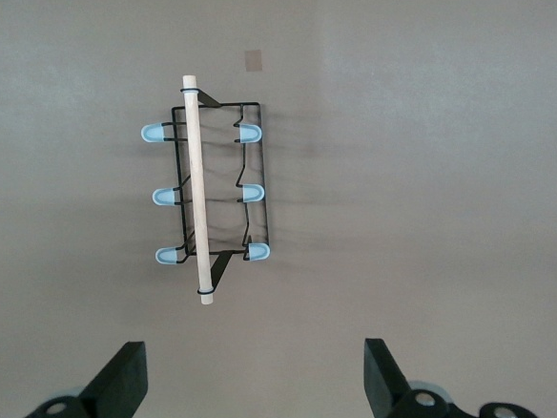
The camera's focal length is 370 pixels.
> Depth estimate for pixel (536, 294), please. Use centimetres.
about 60.0 centimetres
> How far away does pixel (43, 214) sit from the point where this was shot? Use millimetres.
about 578 millimetres
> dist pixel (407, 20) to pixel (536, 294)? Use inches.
about 18.9 inches
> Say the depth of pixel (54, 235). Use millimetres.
about 584 millimetres
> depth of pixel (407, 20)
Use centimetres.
about 52.6 centimetres
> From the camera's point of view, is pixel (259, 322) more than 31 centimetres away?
yep
